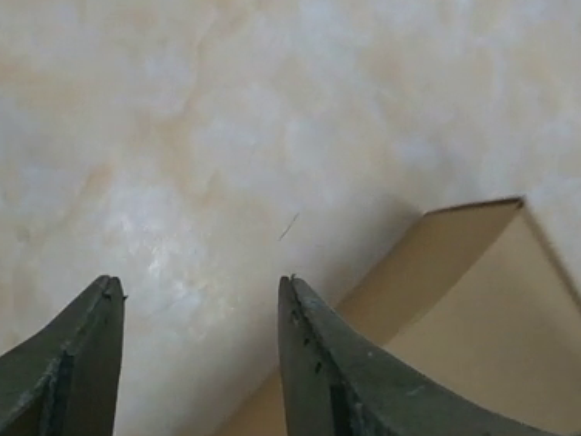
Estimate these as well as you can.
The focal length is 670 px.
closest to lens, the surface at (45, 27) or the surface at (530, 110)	surface at (45, 27)
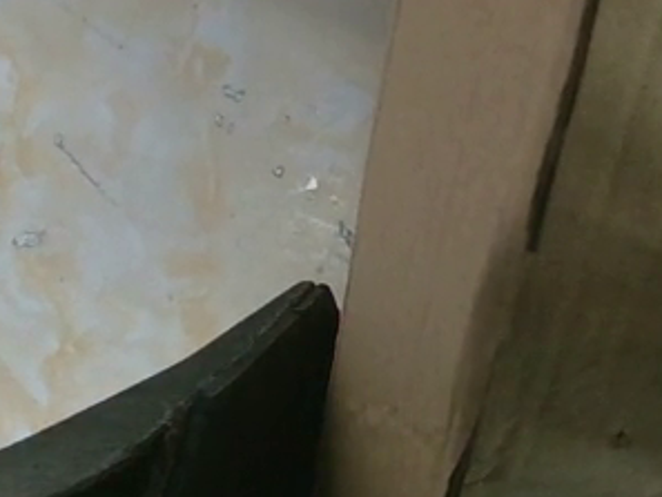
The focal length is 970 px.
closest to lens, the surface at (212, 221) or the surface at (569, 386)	surface at (569, 386)
